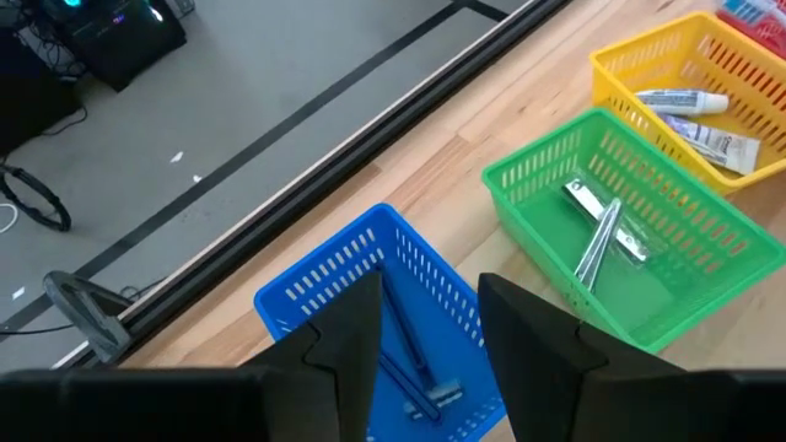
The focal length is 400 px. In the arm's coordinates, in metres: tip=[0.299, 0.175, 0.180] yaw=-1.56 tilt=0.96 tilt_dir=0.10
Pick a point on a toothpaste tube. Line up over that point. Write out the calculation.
Toothpaste tube: at (727, 149)
Going straight down, the gripper lands at: (449, 410)
Error right in the picture ≈ 0.237 m
Error up in the picture ≈ 0.181 m
Picture right, in the arm's axes = (cos(yaw), sin(yaw)) = (cos(-1.56), sin(-1.56)) = (0.011, -1.000)
Picture up, in the arm's axes = (-sin(yaw), cos(yaw)) = (1.000, 0.011)
Move = error right × picture right + error up × picture up = 0.237 × (0.011, -1.000) + 0.181 × (1.000, 0.011) = (0.184, -0.235) m
Target = tip + move = (0.299, 0.175) + (0.184, -0.235) = (0.483, -0.060) m
Distance to move = √(0.184² + (-0.235)²) = 0.298 m
Lined up to begin with (within 0.02 m)? 0.298 ≥ 0.02, so no
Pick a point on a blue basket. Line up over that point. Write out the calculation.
Blue basket: at (377, 240)
Going straight down, the gripper lands at: (449, 410)
Error right in the picture ≈ -0.043 m
Error up in the picture ≈ 0.112 m
Picture right, in the arm's axes = (cos(yaw), sin(yaw)) = (cos(-1.56), sin(-1.56)) = (0.011, -1.000)
Picture up, in the arm's axes = (-sin(yaw), cos(yaw)) = (1.000, 0.011)
Move = error right × picture right + error up × picture up = -0.043 × (0.011, -1.000) + 0.112 × (1.000, 0.011) = (0.112, 0.044) m
Target = tip + move = (0.299, 0.175) + (0.112, 0.044) = (0.411, 0.219) m
Distance to move = √(0.112² + 0.044²) = 0.120 m
Lined up to begin with (within 0.02 m)? 0.120 ≥ 0.02, so no
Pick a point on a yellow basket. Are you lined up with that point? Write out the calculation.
Yellow basket: at (694, 53)
Going straight down, the gripper lands at: (449, 410)
Error right in the picture ≈ 0.239 m
Error up in the picture ≈ 0.275 m
Picture right, in the arm's axes = (cos(yaw), sin(yaw)) = (cos(-1.56), sin(-1.56)) = (0.011, -1.000)
Picture up, in the arm's axes = (-sin(yaw), cos(yaw)) = (1.000, 0.011)
Move = error right × picture right + error up × picture up = 0.239 × (0.011, -1.000) + 0.275 × (1.000, 0.011) = (0.278, -0.236) m
Target = tip + move = (0.299, 0.175) + (0.278, -0.236) = (0.577, -0.061) m
Distance to move = √(0.278² + (-0.236)²) = 0.365 m
Lined up (within 0.02 m)? 0.365 ≥ 0.02, so no
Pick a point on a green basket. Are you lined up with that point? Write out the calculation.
Green basket: at (714, 252)
Going straight down, the gripper lands at: (449, 410)
Error right in the picture ≈ 0.183 m
Error up in the picture ≈ 0.086 m
Picture right, in the arm's axes = (cos(yaw), sin(yaw)) = (cos(-1.56), sin(-1.56)) = (0.011, -1.000)
Picture up, in the arm's axes = (-sin(yaw), cos(yaw)) = (1.000, 0.011)
Move = error right × picture right + error up × picture up = 0.183 × (0.011, -1.000) + 0.086 × (1.000, 0.011) = (0.088, -0.182) m
Target = tip + move = (0.299, 0.175) + (0.088, -0.182) = (0.387, -0.007) m
Distance to move = √(0.088² + (-0.182)²) = 0.202 m
Lined up (within 0.02 m)? 0.202 ≥ 0.02, so no
